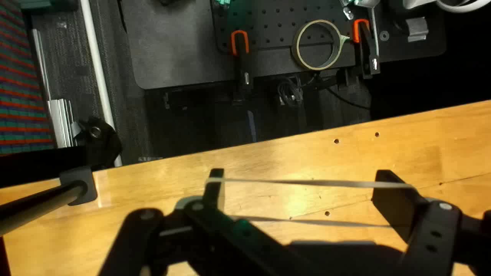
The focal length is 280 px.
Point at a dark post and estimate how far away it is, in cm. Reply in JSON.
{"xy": [79, 185], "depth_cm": 43.0}
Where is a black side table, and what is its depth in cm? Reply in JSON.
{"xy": [165, 57], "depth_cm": 52.2}
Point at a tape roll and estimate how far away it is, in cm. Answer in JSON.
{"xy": [295, 47], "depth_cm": 53.5}
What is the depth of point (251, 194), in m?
0.501
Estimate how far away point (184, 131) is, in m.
1.352
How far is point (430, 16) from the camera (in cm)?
57.7
